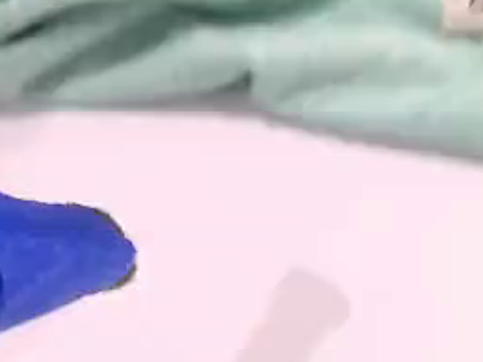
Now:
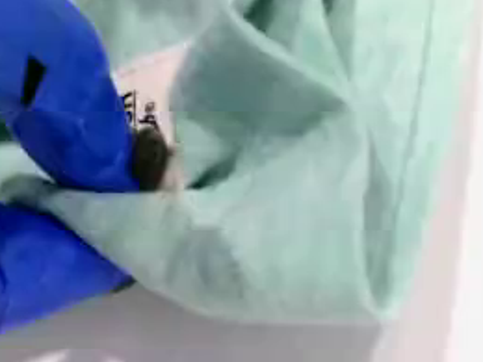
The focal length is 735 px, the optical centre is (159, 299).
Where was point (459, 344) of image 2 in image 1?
out of view
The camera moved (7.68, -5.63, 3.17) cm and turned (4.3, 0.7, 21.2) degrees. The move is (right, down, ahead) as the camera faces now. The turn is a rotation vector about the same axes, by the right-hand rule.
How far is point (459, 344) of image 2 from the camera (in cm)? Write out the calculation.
Match in image 1: out of view, so can't triangulate
Estimated depth ≈ 10.5 cm
